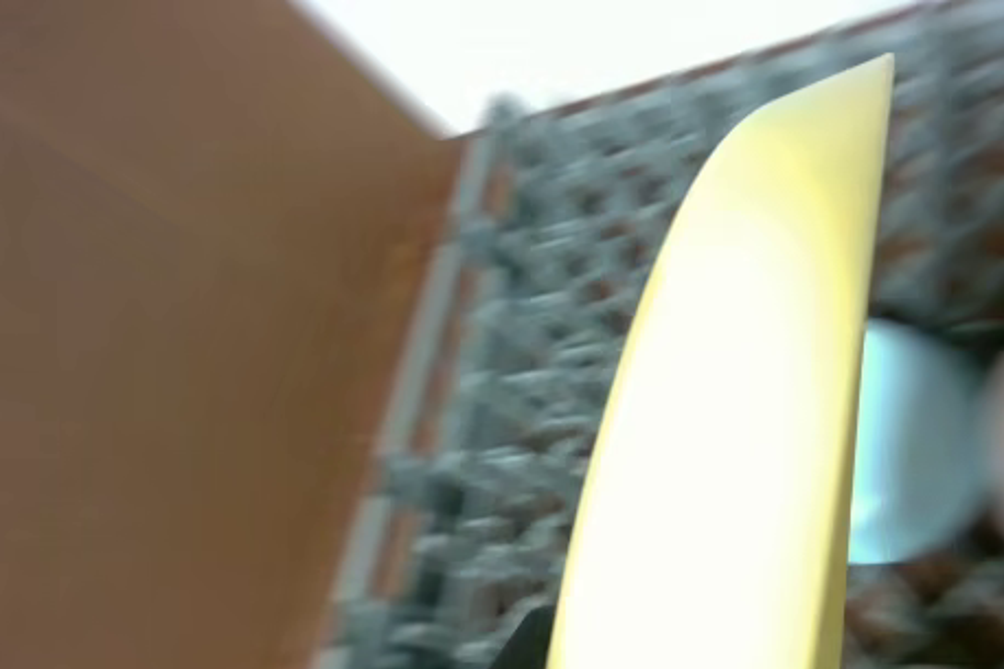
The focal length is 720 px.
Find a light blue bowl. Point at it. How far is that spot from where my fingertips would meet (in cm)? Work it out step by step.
Where the fingertips would meet: pixel (599, 648), depth ≈ 9.5 cm
Light blue bowl: pixel (919, 450), depth ≈ 29.3 cm
Forward = object depth − fingertip depth = 29.3 − 9.5 = 19.8 cm
Right of the fingertips ≈ 13.0 cm
Down from the fingertips ≈ -1.1 cm
Total distance = √(forward² + right² + down²) = √(19.8² + 13.0² + (-1.1)²) = 23.7 cm
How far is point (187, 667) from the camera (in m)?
0.555
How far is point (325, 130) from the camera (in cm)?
65.3
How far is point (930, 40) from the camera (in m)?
0.448
